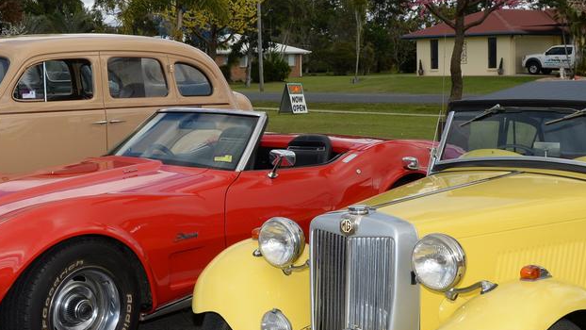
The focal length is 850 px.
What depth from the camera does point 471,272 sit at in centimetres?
369

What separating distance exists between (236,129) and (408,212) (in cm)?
240

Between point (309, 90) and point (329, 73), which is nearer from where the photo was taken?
point (309, 90)

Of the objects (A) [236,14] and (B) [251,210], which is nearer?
(B) [251,210]

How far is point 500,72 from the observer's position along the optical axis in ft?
167

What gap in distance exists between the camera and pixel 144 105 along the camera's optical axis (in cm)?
822

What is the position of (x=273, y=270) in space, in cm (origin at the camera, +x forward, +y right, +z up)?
(411, -9, -50)

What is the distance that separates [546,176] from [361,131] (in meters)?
15.9

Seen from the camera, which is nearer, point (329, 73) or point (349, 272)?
point (349, 272)

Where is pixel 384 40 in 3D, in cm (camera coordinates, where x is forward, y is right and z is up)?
(6622, 709, 969)

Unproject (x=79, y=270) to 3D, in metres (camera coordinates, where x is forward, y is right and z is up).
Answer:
(4.61, -1.16, -0.57)

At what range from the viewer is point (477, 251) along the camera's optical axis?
370 cm

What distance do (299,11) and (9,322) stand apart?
65.7 m

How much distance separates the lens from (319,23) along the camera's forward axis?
73.4 m

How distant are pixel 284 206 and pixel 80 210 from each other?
1.63m

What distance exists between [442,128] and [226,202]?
144 cm

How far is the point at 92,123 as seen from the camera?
798 cm

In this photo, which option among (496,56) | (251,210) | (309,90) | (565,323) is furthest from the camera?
(496,56)

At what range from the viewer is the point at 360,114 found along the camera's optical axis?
2639cm

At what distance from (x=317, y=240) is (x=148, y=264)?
1569 millimetres

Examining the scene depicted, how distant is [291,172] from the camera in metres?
6.03

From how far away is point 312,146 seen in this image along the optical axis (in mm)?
6540

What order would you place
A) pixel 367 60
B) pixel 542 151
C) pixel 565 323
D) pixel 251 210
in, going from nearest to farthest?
1. pixel 565 323
2. pixel 542 151
3. pixel 251 210
4. pixel 367 60
